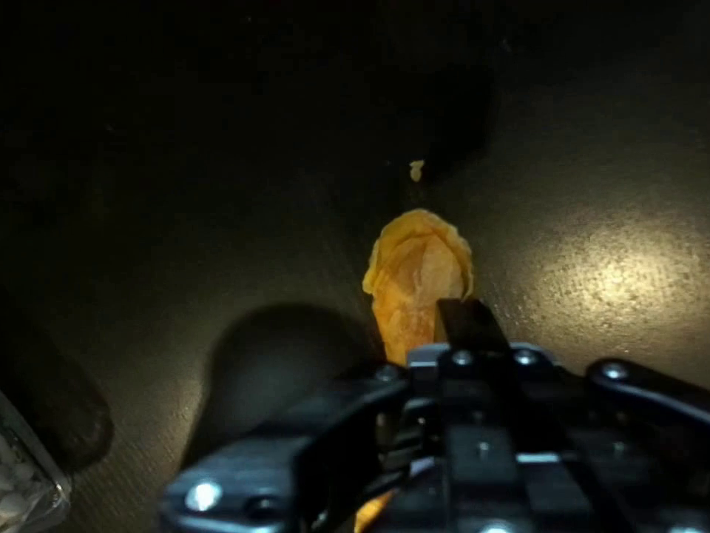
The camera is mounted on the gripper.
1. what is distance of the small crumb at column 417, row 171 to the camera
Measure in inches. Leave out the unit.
9.2
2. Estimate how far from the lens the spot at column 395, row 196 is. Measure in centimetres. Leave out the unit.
23.8
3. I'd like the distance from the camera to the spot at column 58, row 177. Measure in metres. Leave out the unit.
0.257
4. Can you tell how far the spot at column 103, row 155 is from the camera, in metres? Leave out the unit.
0.251
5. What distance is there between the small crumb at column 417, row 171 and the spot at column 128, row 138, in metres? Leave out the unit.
0.130
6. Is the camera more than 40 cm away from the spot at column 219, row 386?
no
